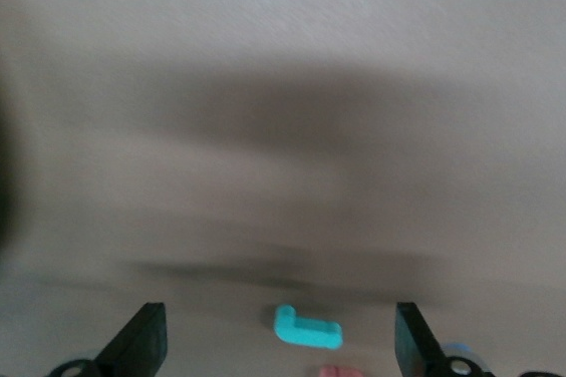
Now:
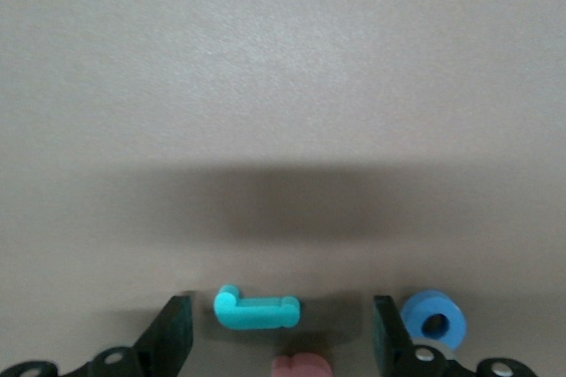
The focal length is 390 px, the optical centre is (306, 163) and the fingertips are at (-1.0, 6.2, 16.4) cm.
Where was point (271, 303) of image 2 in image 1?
[320, 326]
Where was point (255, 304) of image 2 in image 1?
[308, 325]
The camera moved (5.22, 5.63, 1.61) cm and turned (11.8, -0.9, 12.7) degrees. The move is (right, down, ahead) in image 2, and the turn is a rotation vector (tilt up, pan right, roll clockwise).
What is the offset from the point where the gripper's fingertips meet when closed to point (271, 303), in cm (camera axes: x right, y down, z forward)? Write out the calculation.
Same point in image 1: (320, 326)
Lens distortion: small
With the camera's turn undone = (320, 326) rotated by (-11.8, 0.9, -12.7) degrees = (377, 421)
Parallax in y = 421 − 303 = 118 px
Pixels from centre = 421 − 163 = 258 px
Depth = (focal length × move down − pixels from centre × move ahead) ÷ parallax = (390 × 5.63 − 258 × 1.61) ÷ 118 = (2195.7 − 415.38) ÷ 118 = 1780.32 ÷ 118 = 15.1 cm
Right of the camera = (x − centre x) × depth ÷ focal length = (271 − 306) × 15.1 ÷ 390 = -1.4 cm
Down from the camera = (y − centre y) × depth ÷ focal length = (303 − 163) × 15.1 ÷ 390 = 5.4 cm
Offset = (right, down, depth) − fingertips = (-1.4, 5.4, 15.1) − (-1.0, 6.2, 16.4) = (-0.4, -0.8, -1.3) cm
Would the fingertips close on that exact spot? yes
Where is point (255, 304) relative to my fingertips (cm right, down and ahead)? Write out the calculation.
Same point in image 1: (308, 325)
Lens distortion: small
With the camera's turn undone = (308, 325) rotated by (-11.8, 0.9, -12.7) degrees = (364, 423)
Parallax in y = 423 − 304 = 119 px
Pixels from centre = 423 − 163 = 260 px
Depth = (focal length × move down − pixels from centre × move ahead) ÷ parallax = (390 × 5.63 − 260 × 1.61) ÷ 119 = (2195.7 − 418.6) ÷ 119 = 1777.1 ÷ 119 = 14.9 cm
Right of the camera = (x − centre x) × depth ÷ focal length = (255 − 306) × 14.9 ÷ 390 = -1.9 cm
Down from the camera = (y − centre y) × depth ÷ focal length = (304 − 163) × 14.9 ÷ 390 = 5.4 cm
Offset = (right, down, depth) − fingertips = (-1.9, 5.4, 14.9) − (-1.0, 6.2, 16.4) = (-0.9, -0.8, -1.5) cm
Would the fingertips close on that exact spot? yes
